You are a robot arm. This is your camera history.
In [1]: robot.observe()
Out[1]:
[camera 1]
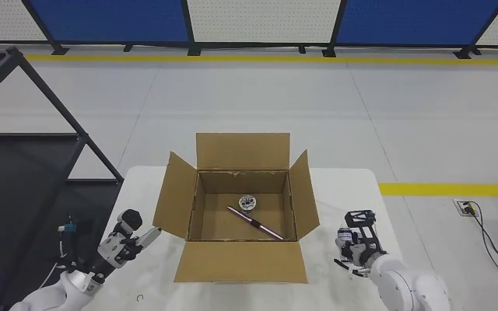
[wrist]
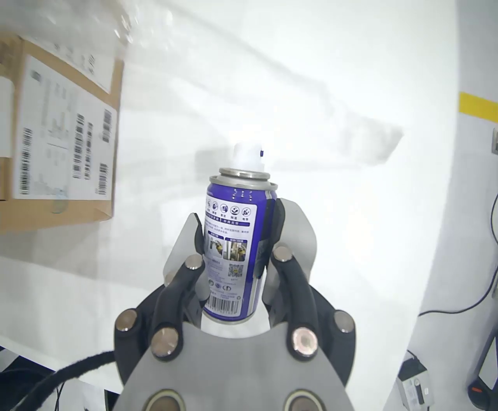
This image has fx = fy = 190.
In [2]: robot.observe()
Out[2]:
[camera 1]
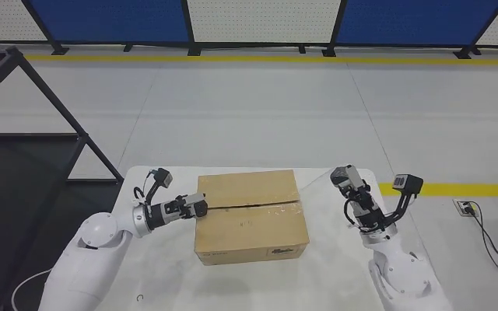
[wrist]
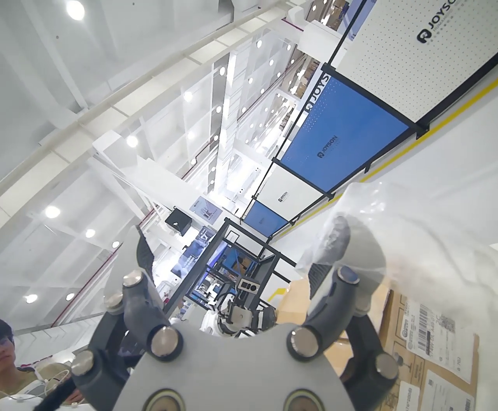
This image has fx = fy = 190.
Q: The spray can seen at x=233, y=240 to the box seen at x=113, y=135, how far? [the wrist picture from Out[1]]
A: 0.193 m
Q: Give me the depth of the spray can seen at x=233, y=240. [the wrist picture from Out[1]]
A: 0.100 m
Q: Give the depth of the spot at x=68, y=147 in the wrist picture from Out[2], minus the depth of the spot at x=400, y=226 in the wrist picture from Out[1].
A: 2.793 m
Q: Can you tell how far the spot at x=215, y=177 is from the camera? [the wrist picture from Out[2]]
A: 6.292 m
